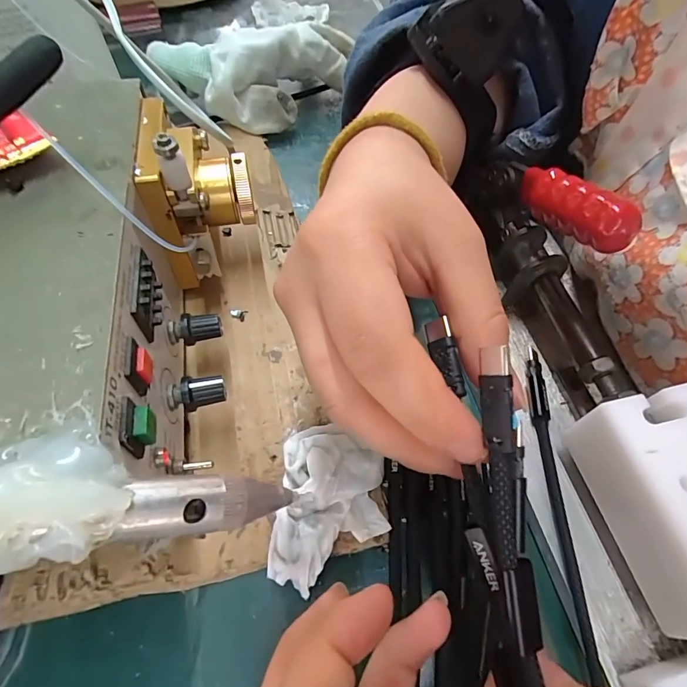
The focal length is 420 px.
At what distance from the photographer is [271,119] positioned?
292 millimetres

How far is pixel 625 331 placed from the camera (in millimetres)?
183

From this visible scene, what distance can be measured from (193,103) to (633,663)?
38.0 centimetres

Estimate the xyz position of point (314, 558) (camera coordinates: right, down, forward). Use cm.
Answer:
(-1.1, 8.2, 16.0)

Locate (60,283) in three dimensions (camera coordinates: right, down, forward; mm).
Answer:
(-86, -18, 127)

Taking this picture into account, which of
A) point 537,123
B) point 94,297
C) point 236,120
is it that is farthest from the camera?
point 236,120

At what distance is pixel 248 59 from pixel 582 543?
330mm

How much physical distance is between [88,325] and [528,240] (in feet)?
0.620

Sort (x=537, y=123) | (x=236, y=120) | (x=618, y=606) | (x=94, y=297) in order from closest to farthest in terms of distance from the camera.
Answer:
1. (x=94, y=297)
2. (x=618, y=606)
3. (x=537, y=123)
4. (x=236, y=120)

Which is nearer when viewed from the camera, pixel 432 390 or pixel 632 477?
pixel 432 390

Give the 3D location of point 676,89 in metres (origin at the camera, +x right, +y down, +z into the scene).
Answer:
(0.130, -0.099, 0.163)

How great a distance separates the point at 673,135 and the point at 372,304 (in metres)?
0.158

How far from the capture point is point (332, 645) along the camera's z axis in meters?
0.098

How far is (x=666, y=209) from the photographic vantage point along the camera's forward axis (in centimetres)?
16.3

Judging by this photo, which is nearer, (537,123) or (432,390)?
(432,390)

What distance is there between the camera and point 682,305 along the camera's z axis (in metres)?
0.153

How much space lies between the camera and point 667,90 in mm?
165

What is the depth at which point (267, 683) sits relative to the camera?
0.374 feet

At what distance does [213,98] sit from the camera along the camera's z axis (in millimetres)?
284

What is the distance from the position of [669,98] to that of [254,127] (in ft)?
0.779

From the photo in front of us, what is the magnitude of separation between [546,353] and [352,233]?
0.144 metres

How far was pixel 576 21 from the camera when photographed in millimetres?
189
